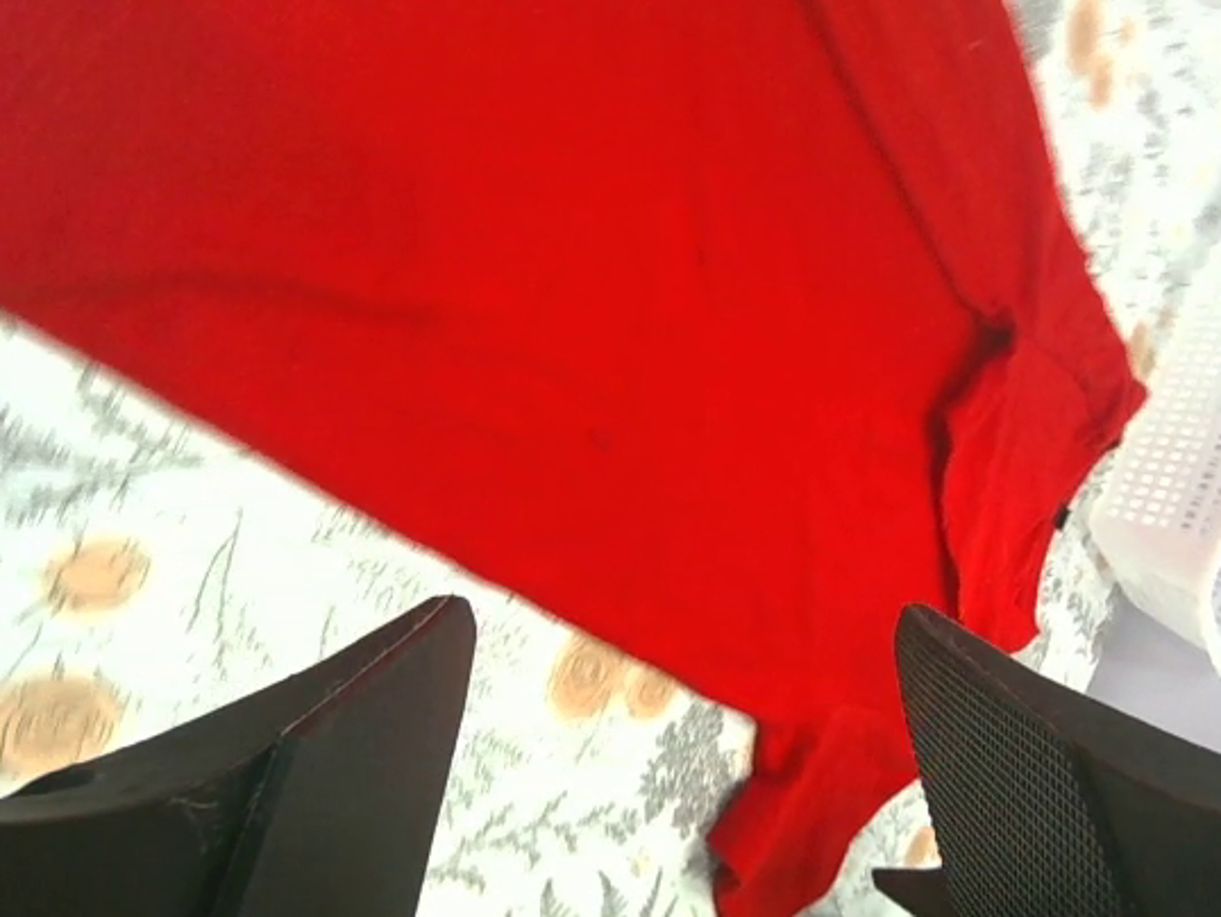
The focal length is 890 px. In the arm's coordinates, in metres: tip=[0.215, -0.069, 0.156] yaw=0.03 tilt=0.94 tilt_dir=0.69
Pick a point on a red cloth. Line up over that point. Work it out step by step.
Red cloth: pixel (541, 296)
Spot straight below the gripper: (303, 451)
Offset right in the picture ≈ 0.079 m
Offset up in the picture ≈ 0.035 m
Picture right, in the arm's axes = (cos(yaw), sin(yaw)) = (cos(0.03), sin(0.03)) = (1.000, 0.030)
Picture up, in the arm's axes = (-sin(yaw), cos(yaw)) = (-0.030, 1.000)
Move = offset right × picture right + offset up × picture up = 0.079 × (1.000, 0.030) + 0.035 × (-0.030, 1.000) = (0.078, 0.037) m
Goal = tip + move = (0.215, -0.069) + (0.078, 0.037) = (0.293, -0.032) m
Length of the move = √(0.078² + 0.037²) = 0.086 m
Lined up before moving (within 0.02 m)? 0.086 ≥ 0.02, so no
